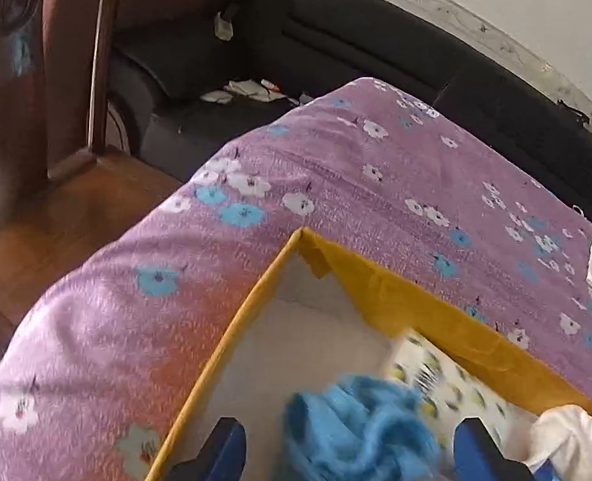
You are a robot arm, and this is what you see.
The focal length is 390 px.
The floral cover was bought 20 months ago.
how much deeper in the frame is point (158, 118) than point (519, 312)
I need it in inches.
Point (158, 118) sits 28.8 inches further back.
Camera-wise, the blue cloth near (353, 453) or point (280, 105), which is closer?
Pretty sure it's the blue cloth near (353, 453).
The point near (417, 301) is how far from the camera, in inches?
The point near (417, 301) sits about 7.2 inches away.
At what distance from the camera does point (87, 284) appear, in inches?
The camera is 6.4 inches from point (87, 284).
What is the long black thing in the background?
It is a sofa.
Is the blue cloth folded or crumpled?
Crumpled
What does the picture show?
An open box with a crumpled cloth and other items inside rests on a floral-covered surface, with a black sofa behind it.
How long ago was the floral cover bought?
20 months ago
